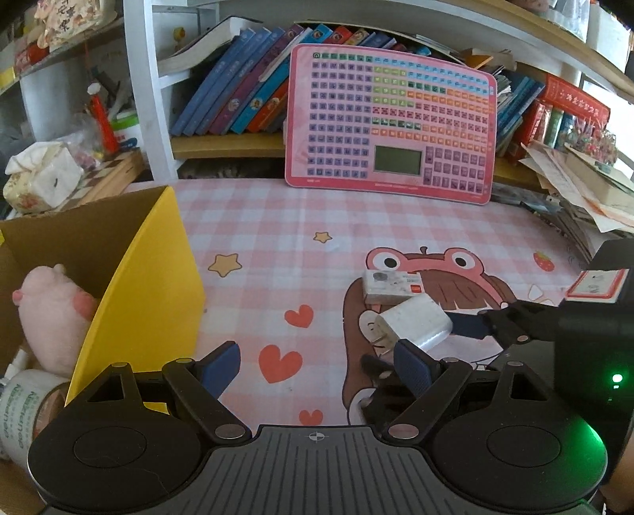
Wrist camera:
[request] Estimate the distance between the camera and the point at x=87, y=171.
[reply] 36.5 centimetres.
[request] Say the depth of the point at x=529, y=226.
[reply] 37.7 centimetres.
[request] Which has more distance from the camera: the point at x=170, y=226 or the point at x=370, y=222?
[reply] The point at x=370, y=222.
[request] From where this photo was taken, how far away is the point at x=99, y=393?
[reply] 6.9 centimetres.
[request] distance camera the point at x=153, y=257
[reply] 15.8 centimetres.
